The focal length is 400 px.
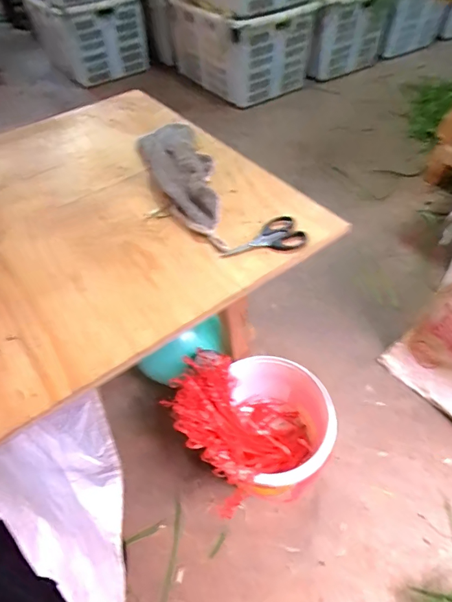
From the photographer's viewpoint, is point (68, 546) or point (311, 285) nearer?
point (68, 546)

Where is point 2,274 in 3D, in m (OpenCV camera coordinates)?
(-0.293, -0.034, 0.523)

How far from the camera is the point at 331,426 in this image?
716 millimetres

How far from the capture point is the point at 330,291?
125.6 cm

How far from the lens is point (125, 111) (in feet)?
2.705

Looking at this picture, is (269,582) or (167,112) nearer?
(269,582)

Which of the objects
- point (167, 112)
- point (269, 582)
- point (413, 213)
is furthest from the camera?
point (413, 213)

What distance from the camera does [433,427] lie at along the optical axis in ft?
2.988

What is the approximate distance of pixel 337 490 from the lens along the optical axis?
811 mm

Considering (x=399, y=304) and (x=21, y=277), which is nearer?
(x=21, y=277)

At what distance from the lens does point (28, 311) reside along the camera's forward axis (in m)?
0.470

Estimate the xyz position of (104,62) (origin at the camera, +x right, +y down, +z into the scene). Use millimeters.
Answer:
(-752, -1477, 2473)

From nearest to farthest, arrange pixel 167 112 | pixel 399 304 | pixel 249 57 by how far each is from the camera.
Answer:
pixel 167 112 < pixel 399 304 < pixel 249 57

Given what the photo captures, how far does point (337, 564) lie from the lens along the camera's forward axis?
73.6 centimetres

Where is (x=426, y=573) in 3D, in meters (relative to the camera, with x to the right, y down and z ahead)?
(0.364, 0.496, 0.726)

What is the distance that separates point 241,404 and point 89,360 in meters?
0.556

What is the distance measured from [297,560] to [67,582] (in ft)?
1.426

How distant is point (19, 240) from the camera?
1.850 feet

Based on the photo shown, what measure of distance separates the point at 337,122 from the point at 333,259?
0.890 metres

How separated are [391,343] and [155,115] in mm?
790

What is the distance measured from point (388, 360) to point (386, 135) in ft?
3.737

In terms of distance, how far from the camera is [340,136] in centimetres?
173.6

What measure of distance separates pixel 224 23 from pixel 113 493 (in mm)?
2189
